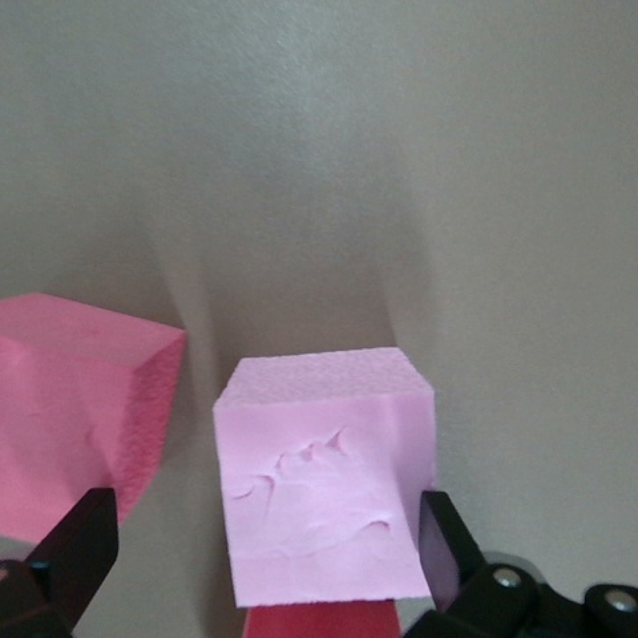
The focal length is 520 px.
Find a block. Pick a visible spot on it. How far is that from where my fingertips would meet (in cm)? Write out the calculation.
Where the fingertips would meet: at (268, 519), depth ≈ 16.4 cm
Block: at (40, 404), depth ≈ 14.0 cm
Ahead = object depth - fingertip depth = 14.0 - 16.4 = -2.4 cm
Right of the fingertips ≈ -6.1 cm
Down from the fingertips ≈ -4.0 cm
Straight-line distance = √(ahead² + right² + down²) = √((-2.4)² + (-6.1)² + (-4.0)²) = 7.7 cm
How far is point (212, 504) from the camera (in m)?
0.207
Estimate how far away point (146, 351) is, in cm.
15.8
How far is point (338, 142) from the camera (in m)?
0.184
